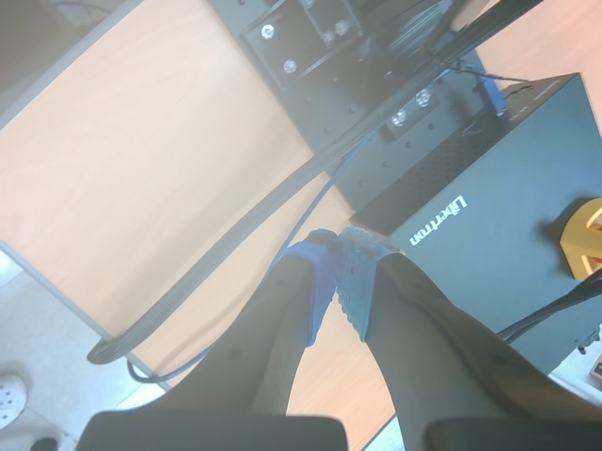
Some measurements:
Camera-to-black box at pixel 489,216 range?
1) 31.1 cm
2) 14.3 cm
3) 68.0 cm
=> 1
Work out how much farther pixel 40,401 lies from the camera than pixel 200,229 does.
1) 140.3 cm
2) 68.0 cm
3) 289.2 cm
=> 2
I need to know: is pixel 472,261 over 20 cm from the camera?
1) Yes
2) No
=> 1
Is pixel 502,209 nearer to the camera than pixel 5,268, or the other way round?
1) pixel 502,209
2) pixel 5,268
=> 1
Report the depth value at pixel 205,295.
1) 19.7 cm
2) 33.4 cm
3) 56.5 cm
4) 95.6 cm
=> 2
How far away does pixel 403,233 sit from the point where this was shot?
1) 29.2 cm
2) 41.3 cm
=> 1
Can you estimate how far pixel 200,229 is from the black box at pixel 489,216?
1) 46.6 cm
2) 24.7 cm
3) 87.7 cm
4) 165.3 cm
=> 2
